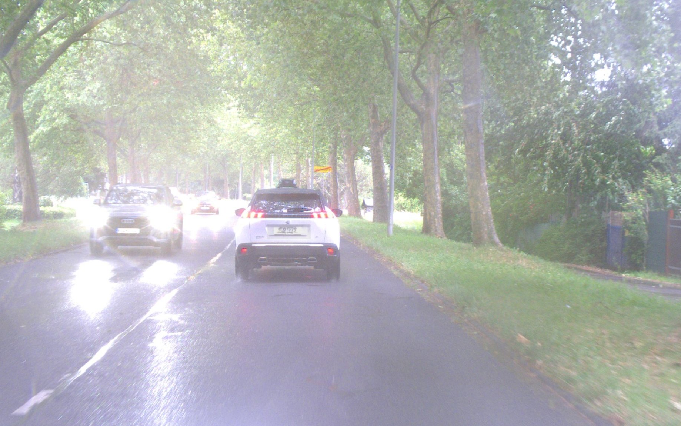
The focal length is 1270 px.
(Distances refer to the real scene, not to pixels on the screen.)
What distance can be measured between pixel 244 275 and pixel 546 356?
399 inches

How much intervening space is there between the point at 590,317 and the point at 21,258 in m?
14.5

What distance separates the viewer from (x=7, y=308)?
1529 cm

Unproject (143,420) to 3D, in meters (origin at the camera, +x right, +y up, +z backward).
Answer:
(-1.27, -1.33, -8.17)

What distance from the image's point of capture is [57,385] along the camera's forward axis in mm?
9465

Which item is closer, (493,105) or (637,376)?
(637,376)

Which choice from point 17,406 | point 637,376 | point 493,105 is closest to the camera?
point 17,406

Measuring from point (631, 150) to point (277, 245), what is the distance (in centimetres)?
2535

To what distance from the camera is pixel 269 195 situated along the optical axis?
66.8ft

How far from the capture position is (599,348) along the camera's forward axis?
10879 millimetres

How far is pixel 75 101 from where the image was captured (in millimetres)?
68544

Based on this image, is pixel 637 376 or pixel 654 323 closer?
pixel 637 376

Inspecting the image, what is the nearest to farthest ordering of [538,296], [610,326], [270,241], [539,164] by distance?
1. [610,326]
2. [538,296]
3. [270,241]
4. [539,164]

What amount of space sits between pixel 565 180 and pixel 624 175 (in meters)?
2.76

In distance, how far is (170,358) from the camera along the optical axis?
36.2 feet

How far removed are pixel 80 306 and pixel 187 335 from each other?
3.18 metres

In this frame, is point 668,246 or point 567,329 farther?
point 668,246

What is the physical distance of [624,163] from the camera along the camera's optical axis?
139 ft

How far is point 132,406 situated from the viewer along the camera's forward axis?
28.7ft

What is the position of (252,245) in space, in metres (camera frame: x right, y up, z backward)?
(-1.40, -0.52, -20.25)

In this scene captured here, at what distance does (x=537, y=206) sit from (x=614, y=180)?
9.78 meters

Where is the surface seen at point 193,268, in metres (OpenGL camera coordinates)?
(-2.68, -1.00, -23.05)

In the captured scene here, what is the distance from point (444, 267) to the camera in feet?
73.0
